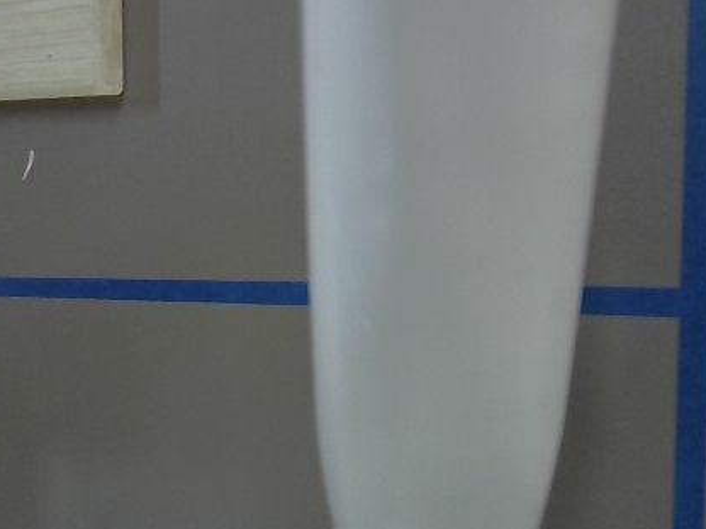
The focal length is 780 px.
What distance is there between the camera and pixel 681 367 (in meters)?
0.257

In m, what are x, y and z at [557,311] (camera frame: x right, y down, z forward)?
(0.035, 0.008, 0.134)

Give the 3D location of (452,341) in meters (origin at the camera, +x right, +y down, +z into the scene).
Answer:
(0.016, 0.013, 0.127)

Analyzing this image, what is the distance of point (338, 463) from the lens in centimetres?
13.8

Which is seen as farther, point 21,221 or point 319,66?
point 21,221

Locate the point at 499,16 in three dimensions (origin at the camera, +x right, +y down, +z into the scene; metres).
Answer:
(0.022, -0.037, 0.120)

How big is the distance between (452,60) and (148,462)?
0.297 meters

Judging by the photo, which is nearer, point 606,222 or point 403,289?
point 403,289

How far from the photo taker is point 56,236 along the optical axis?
37.9cm

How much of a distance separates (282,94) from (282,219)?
50mm

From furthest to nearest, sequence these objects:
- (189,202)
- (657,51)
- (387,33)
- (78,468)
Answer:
(78,468) > (189,202) > (657,51) > (387,33)

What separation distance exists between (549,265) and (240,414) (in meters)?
0.233

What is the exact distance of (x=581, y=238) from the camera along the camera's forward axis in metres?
0.140

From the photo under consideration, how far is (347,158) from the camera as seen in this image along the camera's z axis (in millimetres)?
129

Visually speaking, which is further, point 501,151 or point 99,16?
point 99,16

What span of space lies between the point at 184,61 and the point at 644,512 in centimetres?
25.2

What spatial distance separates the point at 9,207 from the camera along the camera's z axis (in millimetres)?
391

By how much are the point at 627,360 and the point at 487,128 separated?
16.8cm

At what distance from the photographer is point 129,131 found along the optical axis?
0.352 metres

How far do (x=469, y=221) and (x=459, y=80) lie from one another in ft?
0.071

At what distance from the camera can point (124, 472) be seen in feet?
1.223

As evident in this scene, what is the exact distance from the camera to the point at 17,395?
401 mm

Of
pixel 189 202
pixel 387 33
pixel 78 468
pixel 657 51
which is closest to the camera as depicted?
pixel 387 33
